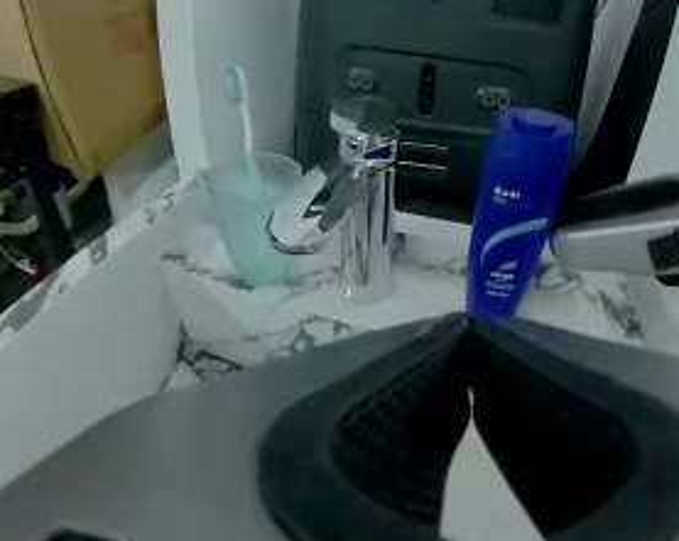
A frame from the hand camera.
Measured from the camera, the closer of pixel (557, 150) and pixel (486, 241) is pixel (557, 150).
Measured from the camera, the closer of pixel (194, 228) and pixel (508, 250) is pixel (508, 250).
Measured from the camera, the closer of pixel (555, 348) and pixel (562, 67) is pixel (555, 348).
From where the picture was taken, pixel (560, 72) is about 45.5 cm away.
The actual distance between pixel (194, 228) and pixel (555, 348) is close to 37.4 cm.
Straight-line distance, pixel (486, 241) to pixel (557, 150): 8.0 cm.
